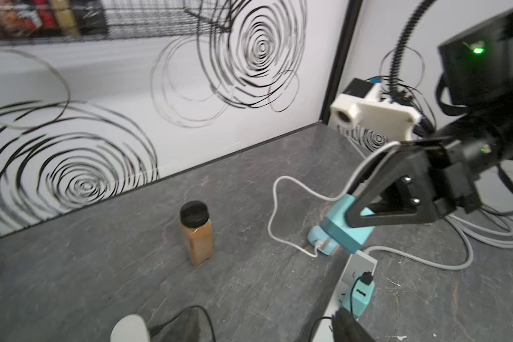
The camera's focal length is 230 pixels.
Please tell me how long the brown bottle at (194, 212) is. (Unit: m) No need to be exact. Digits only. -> 0.11
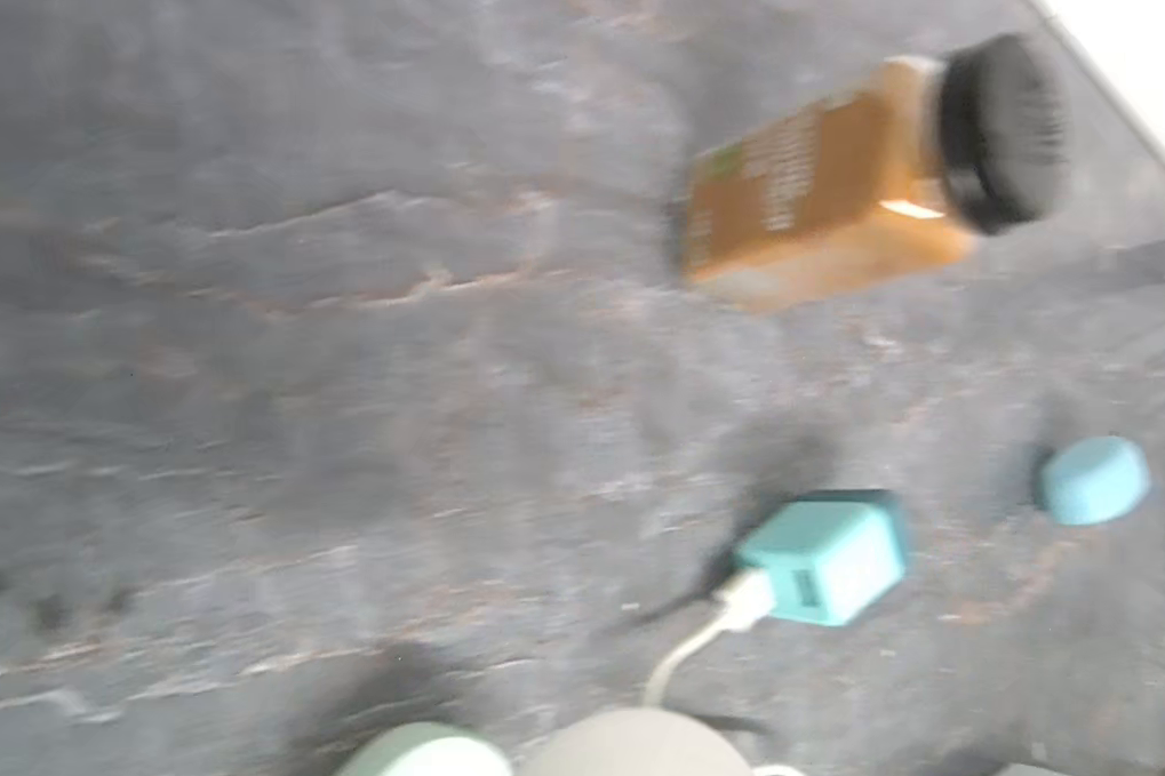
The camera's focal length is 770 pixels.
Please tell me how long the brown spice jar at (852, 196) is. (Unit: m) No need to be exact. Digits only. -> 0.10
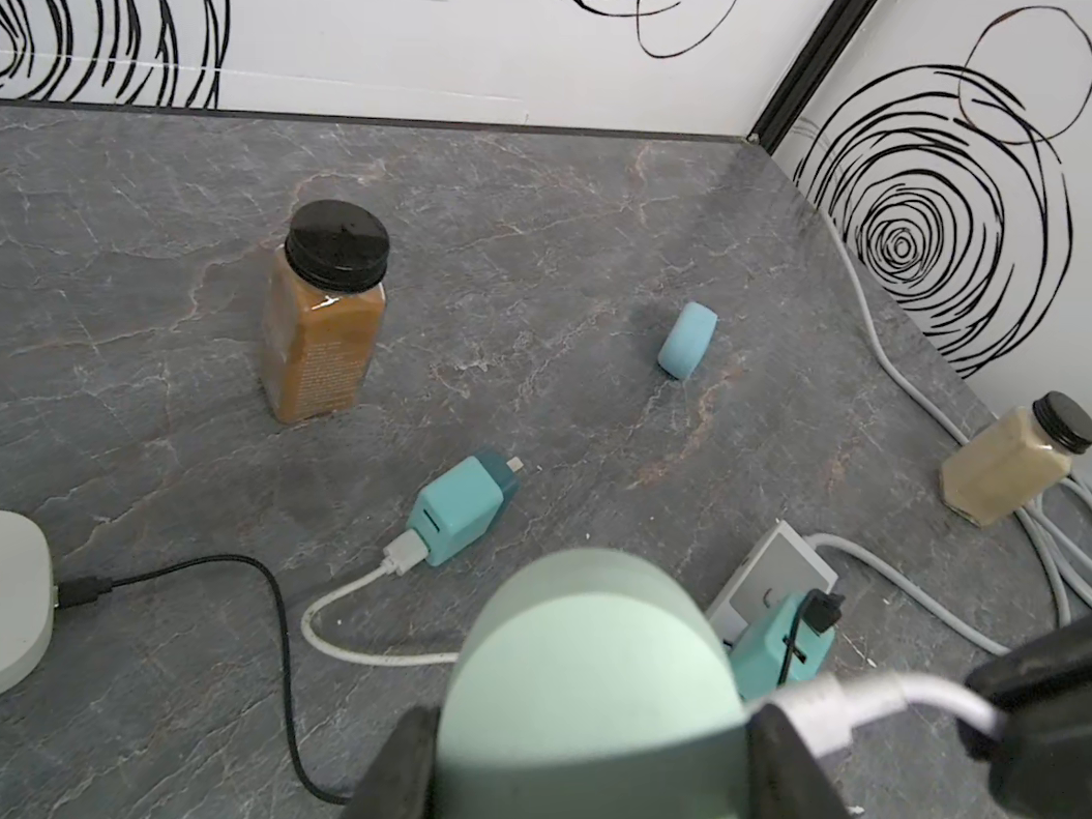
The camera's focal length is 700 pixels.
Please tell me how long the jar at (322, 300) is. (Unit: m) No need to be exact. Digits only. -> 0.11
